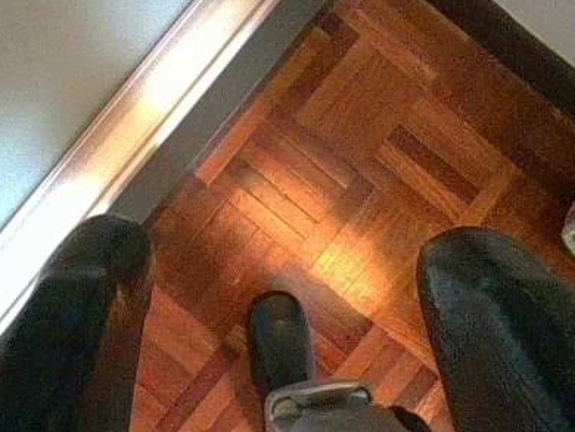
How much distance separates the camera from the spot at (180, 59)?

58.0 cm from the camera.

What distance separates the spot at (180, 403) from the camera?

Estimated at 69.1 cm.

How far does the camera sit from the spot at (117, 426)?

Its depth is about 8.0 cm.

Compared with the spot at (152, 157), is the spot at (310, 49) closer to the camera? Answer yes or no.

No

Tell me the distance from the viewpoint to the spot at (481, 146).

Somewhere near 73.7 cm.

If you stretched a string from the spot at (152, 157) straight to the spot at (117, 426), how long would it be?

I get 52.5 cm.

Work out how far the spot at (130, 270) is from the camera's viewpoint.

About 8.3 cm from the camera.

